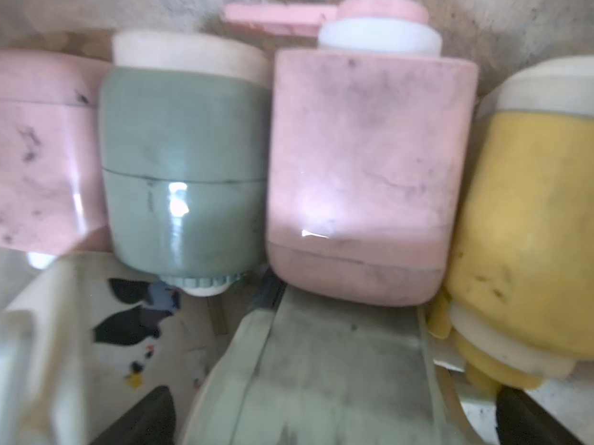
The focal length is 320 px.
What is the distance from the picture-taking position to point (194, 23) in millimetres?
127

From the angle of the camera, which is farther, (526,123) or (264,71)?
(264,71)

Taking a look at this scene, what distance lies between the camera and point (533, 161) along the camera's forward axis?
0.072m

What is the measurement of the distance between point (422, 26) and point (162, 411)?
0.122m

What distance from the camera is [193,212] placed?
0.310 feet

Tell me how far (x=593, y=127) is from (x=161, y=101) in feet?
0.336

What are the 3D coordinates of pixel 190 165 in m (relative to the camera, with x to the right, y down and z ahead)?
(-0.029, -0.015, 0.091)

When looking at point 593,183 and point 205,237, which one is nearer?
point 593,183

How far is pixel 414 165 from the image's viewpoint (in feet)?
0.250

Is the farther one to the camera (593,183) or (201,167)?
(201,167)

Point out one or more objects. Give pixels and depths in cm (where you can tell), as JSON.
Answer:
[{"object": "sage sharpener", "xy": [310, 437]}, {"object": "pink sharpener", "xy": [362, 175], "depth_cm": 7.9}, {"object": "yellow sharpener", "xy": [567, 230], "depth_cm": 6.8}]

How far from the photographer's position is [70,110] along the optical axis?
4.33 inches

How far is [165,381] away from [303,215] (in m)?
0.074

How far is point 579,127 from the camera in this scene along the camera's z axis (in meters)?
0.065

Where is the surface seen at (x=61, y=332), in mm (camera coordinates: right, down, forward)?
(-67, 30, 99)

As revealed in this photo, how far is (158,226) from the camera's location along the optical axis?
0.096 meters

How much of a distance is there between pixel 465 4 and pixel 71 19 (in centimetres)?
14.9

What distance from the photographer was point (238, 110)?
9.3 centimetres
